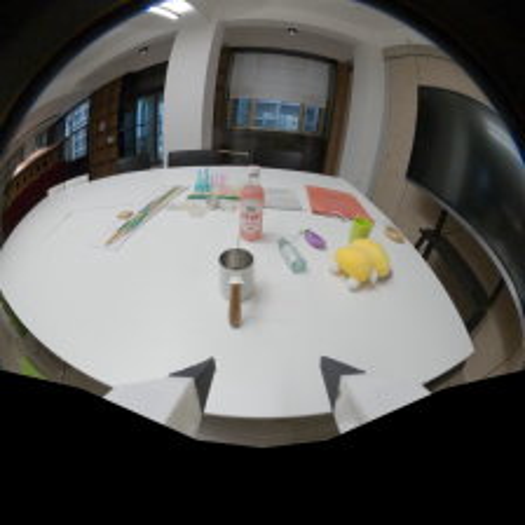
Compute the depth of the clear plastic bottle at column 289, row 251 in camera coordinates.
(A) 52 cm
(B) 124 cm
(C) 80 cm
(A) 52 cm
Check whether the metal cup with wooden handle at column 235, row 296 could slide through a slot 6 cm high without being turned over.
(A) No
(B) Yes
(A) No
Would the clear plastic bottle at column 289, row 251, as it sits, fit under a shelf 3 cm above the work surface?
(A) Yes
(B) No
(B) No
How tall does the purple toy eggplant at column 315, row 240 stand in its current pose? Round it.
3 cm.
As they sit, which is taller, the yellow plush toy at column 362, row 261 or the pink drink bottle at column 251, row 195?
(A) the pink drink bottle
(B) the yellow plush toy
(A) the pink drink bottle
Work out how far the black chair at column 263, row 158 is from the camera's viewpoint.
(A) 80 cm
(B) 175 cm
(B) 175 cm
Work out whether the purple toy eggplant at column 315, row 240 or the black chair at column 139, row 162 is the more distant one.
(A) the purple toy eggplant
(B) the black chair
(B) the black chair
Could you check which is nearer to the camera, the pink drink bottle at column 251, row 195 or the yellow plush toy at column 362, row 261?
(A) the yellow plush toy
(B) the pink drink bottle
(A) the yellow plush toy
